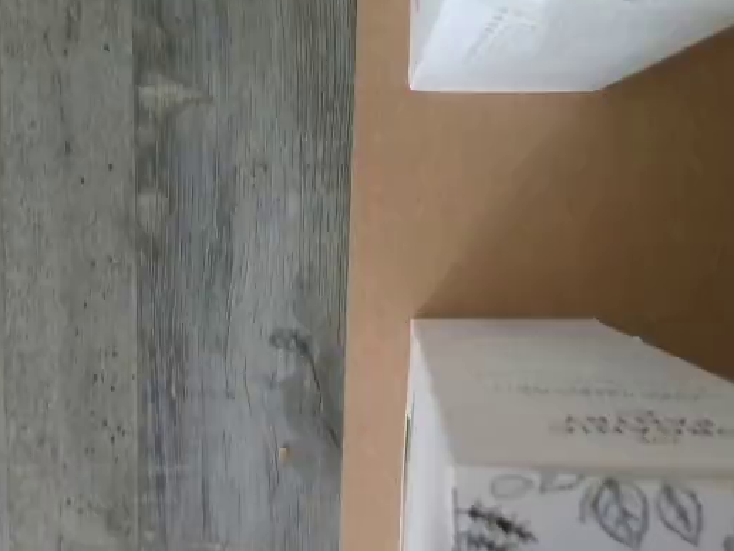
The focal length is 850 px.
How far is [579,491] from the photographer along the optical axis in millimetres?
116

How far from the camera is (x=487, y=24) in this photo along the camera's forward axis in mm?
178

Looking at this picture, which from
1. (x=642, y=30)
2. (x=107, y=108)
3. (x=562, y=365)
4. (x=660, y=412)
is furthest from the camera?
(x=107, y=108)

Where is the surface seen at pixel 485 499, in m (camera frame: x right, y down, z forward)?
(0.016, 0.031, 0.118)

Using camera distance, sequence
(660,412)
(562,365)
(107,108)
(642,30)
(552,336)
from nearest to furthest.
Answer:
(660,412), (642,30), (562,365), (552,336), (107,108)

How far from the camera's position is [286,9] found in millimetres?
361

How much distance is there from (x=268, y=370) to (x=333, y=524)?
0.246ft

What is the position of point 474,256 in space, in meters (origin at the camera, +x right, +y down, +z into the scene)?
(0.038, -0.006, 0.298)

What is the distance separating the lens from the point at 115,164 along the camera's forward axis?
0.365 m

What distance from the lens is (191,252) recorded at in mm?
369

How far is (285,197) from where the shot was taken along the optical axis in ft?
1.208

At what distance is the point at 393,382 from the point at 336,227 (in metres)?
0.092

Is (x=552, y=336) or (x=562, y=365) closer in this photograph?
(x=562, y=365)

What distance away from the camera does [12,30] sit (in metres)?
0.359

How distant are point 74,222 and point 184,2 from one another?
0.103 meters

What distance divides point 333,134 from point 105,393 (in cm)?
14.8

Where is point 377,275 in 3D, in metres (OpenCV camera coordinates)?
(0.004, 0.000, 0.300)

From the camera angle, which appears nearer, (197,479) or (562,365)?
(562,365)

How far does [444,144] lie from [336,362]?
122 mm

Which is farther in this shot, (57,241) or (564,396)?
(57,241)

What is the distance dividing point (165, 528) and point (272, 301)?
11.1 cm

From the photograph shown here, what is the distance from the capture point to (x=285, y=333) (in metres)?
0.373

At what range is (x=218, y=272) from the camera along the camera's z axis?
370mm
